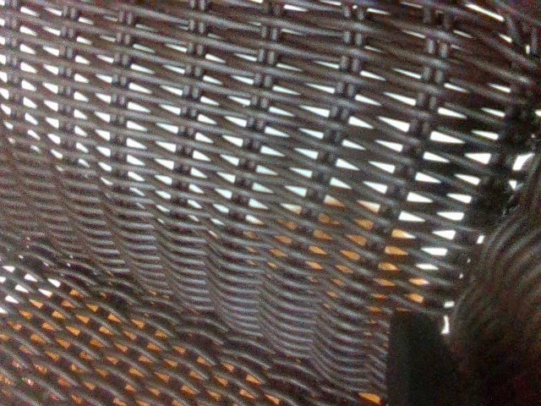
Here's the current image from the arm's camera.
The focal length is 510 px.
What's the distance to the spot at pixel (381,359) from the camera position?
17.4 cm
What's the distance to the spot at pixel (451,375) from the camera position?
9.4 cm
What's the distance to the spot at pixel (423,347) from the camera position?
10.3 cm
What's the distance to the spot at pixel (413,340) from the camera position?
10.6 cm
